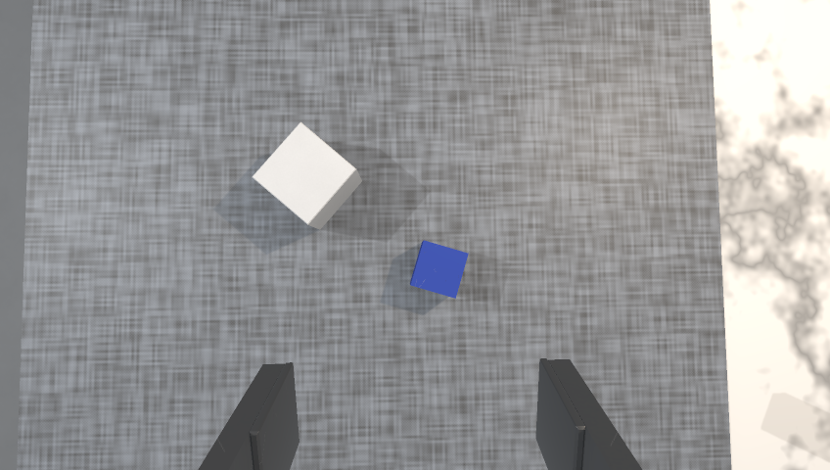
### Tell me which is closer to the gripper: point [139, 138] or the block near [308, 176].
the block near [308, 176]

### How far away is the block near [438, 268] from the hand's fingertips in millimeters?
about 171 mm

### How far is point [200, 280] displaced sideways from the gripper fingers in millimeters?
left by 132 mm

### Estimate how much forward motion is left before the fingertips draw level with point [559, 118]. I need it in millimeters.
about 223 mm

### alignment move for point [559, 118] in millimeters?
right by 93 mm, then up by 61 mm

